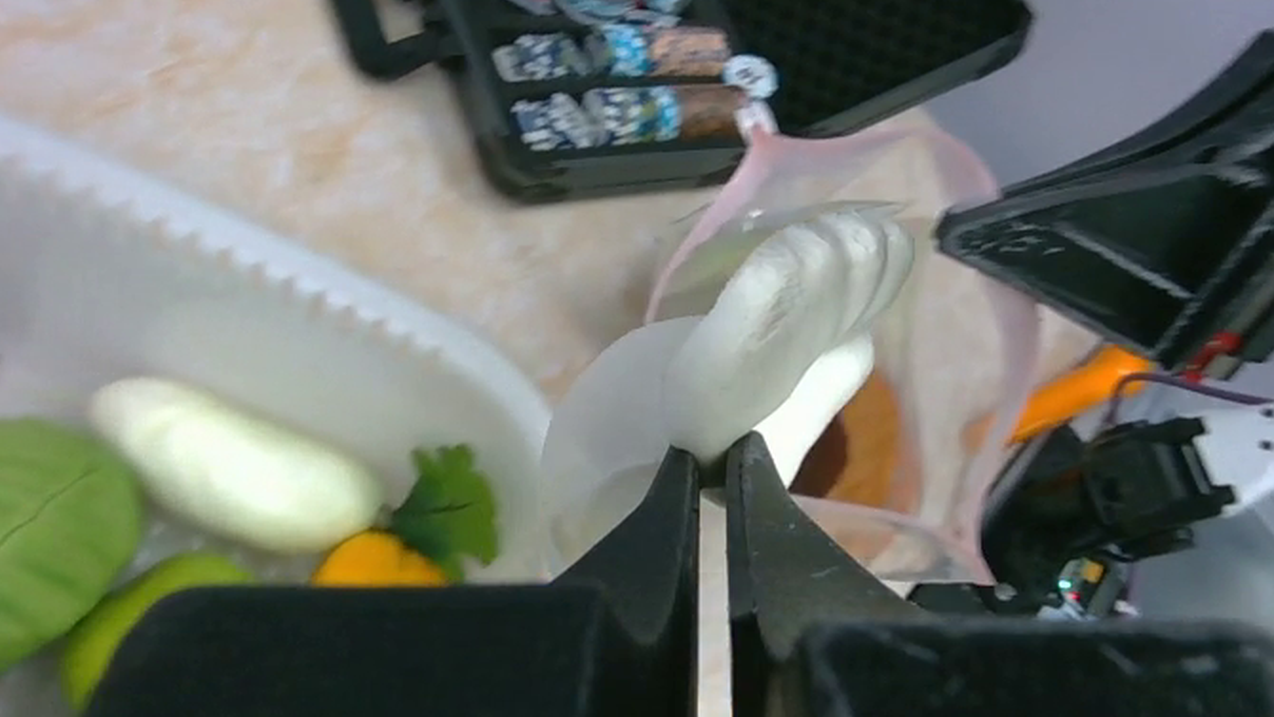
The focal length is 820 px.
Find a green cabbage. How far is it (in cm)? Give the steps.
Location: (21, 495)
Edge pixels: (21, 419), (21, 658)
Span in pixels = 658 - 419 = 239 px
Real span ≈ 8.6 cm
Distance = focal length · real span / span in pixels = 820 · 8.6 / 239 = 29.5 cm
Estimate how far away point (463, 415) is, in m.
0.343
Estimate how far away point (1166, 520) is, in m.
0.528
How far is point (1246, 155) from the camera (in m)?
0.233
